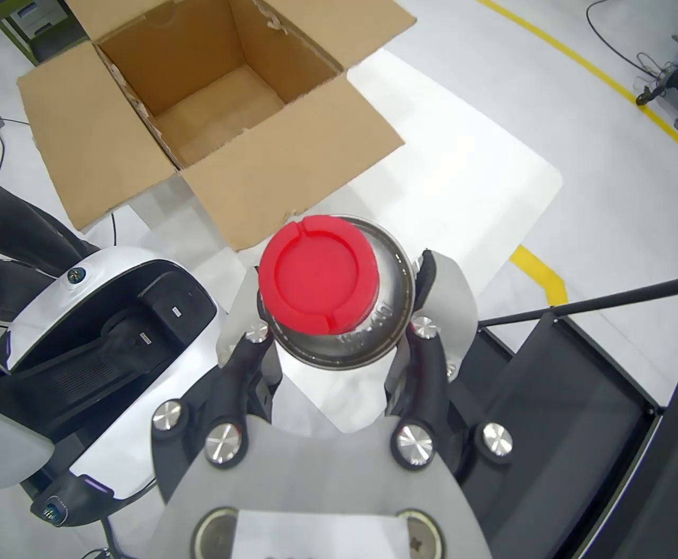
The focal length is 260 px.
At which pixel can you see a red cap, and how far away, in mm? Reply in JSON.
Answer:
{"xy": [317, 276], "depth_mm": 83}

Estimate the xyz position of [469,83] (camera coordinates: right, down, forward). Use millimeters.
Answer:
(800, -1066, 1338)

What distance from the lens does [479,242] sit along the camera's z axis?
42.5cm

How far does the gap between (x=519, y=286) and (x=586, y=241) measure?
462mm

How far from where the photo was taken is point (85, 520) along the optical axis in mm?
508

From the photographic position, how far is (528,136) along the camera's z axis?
4.114ft

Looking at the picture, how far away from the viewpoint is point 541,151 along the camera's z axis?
1.230 m

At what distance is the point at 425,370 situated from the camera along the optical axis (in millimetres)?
73

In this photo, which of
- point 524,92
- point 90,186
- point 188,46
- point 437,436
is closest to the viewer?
point 437,436

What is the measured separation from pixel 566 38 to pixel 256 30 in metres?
2.444

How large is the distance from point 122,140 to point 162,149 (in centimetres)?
5.0

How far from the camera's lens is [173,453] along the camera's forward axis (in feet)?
0.208

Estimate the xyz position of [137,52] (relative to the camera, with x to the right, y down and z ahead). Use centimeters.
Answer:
(-30.6, -35.5, 37.1)

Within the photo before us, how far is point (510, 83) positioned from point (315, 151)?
1.798 meters

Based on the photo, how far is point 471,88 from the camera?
52.33 inches

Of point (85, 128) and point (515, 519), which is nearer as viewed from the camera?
point (85, 128)

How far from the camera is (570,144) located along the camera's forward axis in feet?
4.085

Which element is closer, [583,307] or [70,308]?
[583,307]
